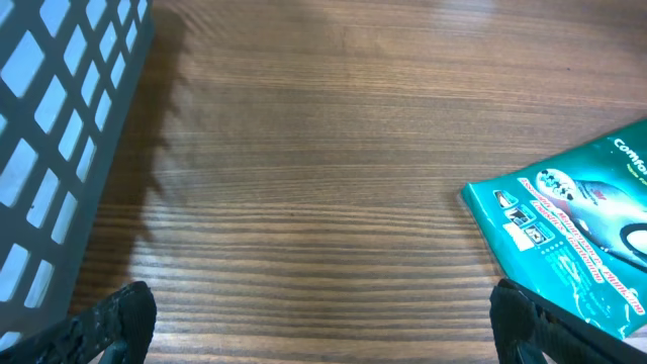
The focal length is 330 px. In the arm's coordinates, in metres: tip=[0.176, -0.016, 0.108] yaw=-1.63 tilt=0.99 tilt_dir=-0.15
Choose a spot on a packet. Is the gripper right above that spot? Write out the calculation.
Packet: at (560, 211)
Going straight down, the gripper lands at: (297, 337)
Offset right in the picture ≈ 0.199 m
Offset up in the picture ≈ 0.090 m
Picture right, in the arm's axes = (cos(yaw), sin(yaw)) = (cos(-1.63), sin(-1.63)) = (-0.059, -0.998)
Picture up, in the arm's axes = (-sin(yaw), cos(yaw)) = (0.998, -0.059)
Move = offset right · picture right + offset up · picture up = 0.199 · (-0.059, -0.998) + 0.090 · (0.998, -0.059) = (0.078, -0.204) m
New position = tip + move = (0.176, -0.016) + (0.078, -0.204) = (0.254, -0.220) m
Distance to move = √(0.078² + (-0.204)²) = 0.218 m
Lined up (within 0.02 m)? 0.218 ≥ 0.02, so no
